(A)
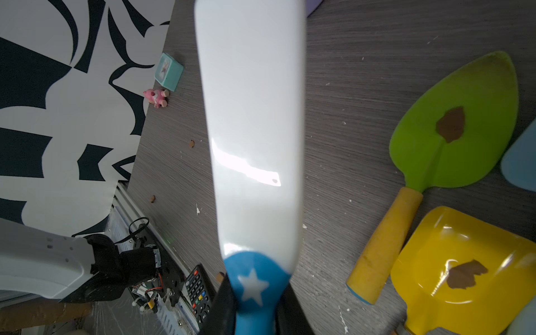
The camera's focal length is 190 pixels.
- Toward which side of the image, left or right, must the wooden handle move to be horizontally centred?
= left
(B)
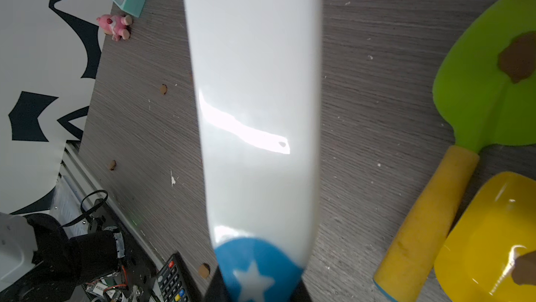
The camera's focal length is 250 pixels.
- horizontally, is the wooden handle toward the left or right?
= right
